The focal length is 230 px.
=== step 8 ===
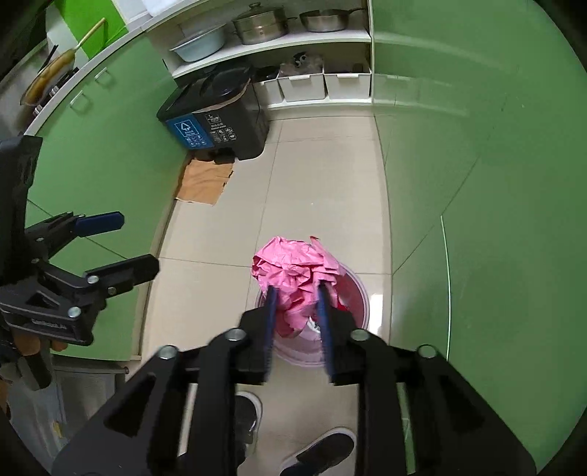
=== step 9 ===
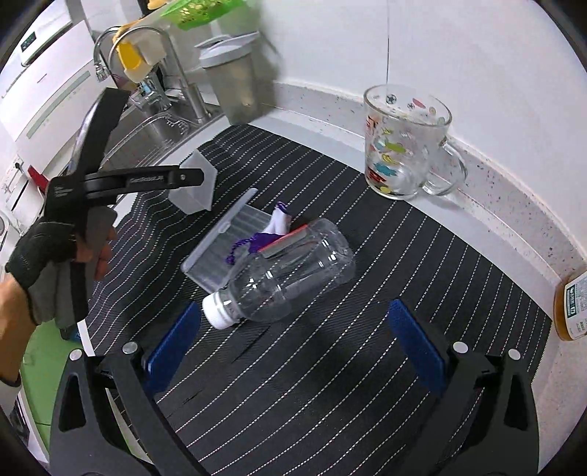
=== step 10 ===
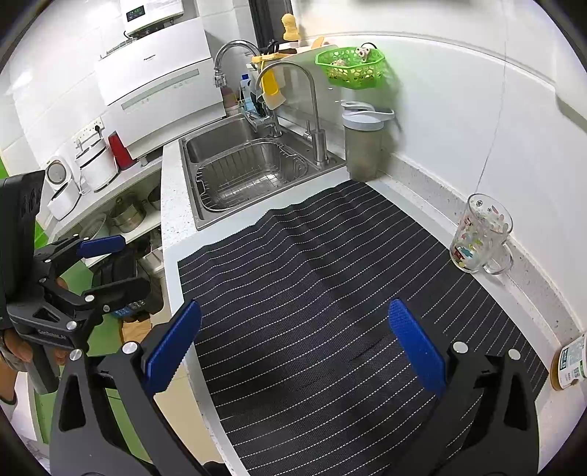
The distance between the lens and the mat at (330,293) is 32 cm.
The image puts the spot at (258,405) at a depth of 23 cm.
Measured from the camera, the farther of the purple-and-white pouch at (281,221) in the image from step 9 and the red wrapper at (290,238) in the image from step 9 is the purple-and-white pouch.
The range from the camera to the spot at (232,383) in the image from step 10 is 25 cm.
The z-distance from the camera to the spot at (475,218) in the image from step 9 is 21 cm.
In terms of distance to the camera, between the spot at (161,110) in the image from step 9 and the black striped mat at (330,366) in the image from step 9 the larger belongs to the spot at (161,110) in the image from step 9.
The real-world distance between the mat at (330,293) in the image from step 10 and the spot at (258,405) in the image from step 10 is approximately 19 cm.
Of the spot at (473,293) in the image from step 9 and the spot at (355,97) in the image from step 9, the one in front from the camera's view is the spot at (473,293) in the image from step 9.
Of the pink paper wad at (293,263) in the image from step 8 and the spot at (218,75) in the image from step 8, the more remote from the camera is the spot at (218,75) in the image from step 8.
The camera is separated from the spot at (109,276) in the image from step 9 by 25 cm.
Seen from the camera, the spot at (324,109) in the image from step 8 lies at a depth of 96 cm.
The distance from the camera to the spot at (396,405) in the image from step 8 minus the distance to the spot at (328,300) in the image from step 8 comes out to -6 cm.
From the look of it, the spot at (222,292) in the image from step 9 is 18 cm from the camera.
